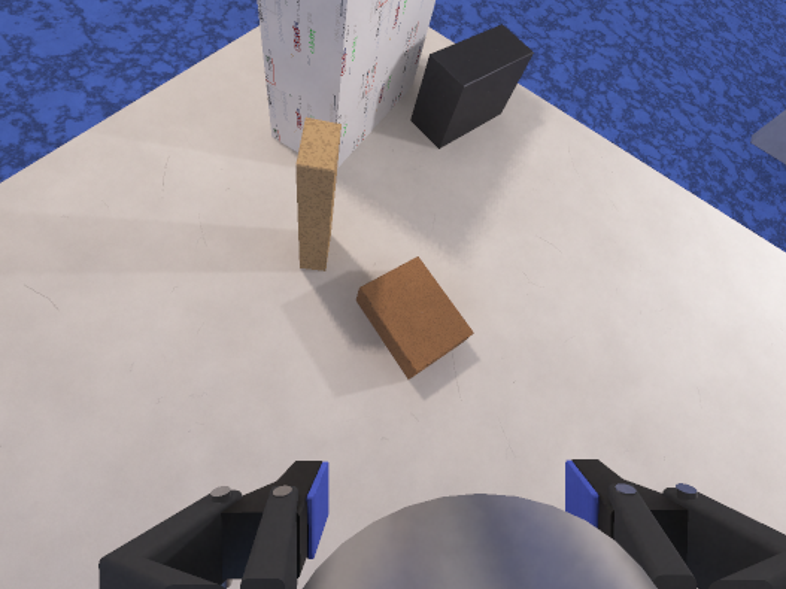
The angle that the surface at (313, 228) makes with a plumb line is 0°.
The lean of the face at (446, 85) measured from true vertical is 0°.
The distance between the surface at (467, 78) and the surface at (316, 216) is 0.201 m.
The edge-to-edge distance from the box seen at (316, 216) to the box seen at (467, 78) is 0.155 m.
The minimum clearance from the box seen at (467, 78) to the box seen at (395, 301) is 0.148 m.
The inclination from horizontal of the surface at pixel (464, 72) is 1°.
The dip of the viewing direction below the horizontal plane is 65°.
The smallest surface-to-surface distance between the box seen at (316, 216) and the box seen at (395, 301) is 0.035 m.
